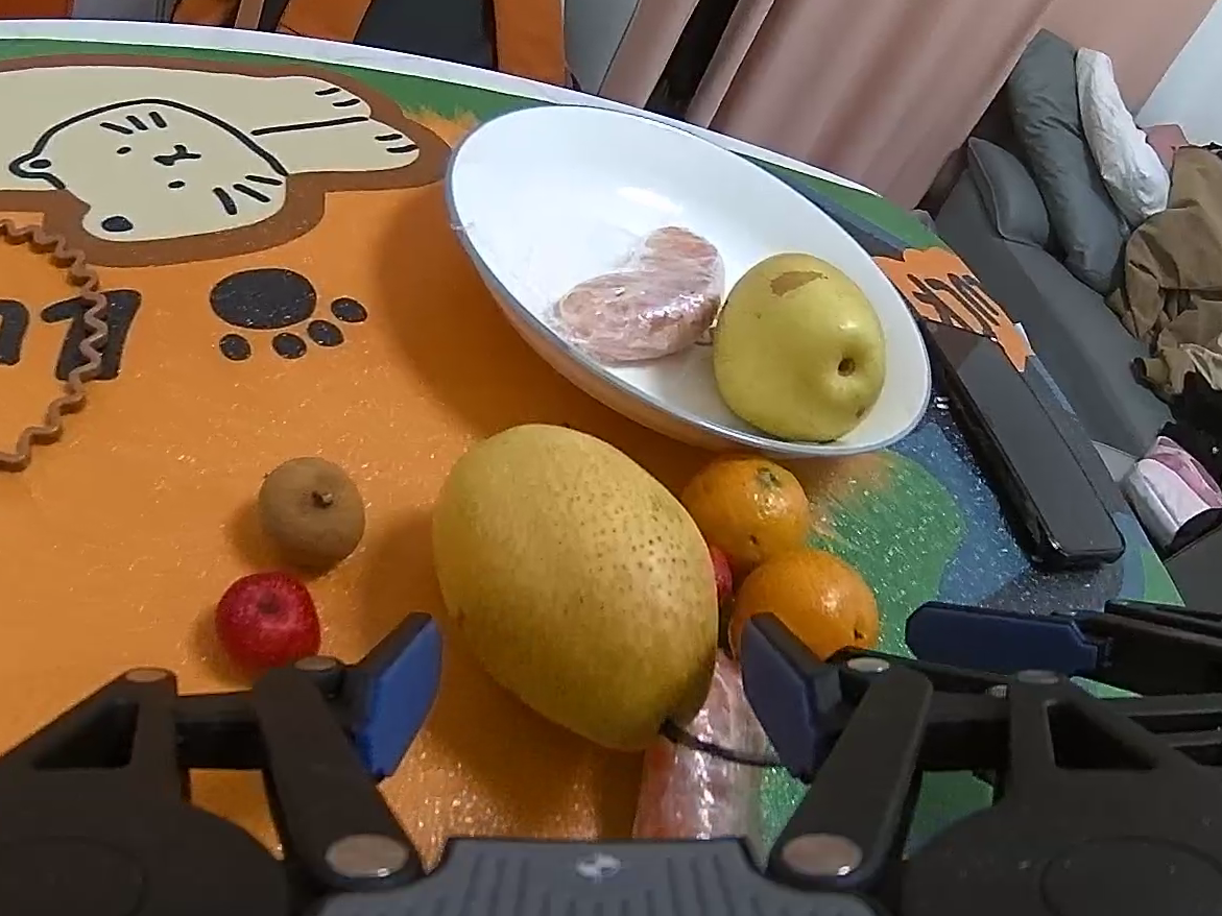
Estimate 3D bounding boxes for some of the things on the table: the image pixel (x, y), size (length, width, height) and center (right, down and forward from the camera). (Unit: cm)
- red berry: [263, 620], [2.2, 2.1, 2.1], [-7.9, 4.1, 16.3] cm
- brown round fruit: [310, 509], [2.4, 2.1, 2.4], [-7.6, 1.7, 18.3] cm

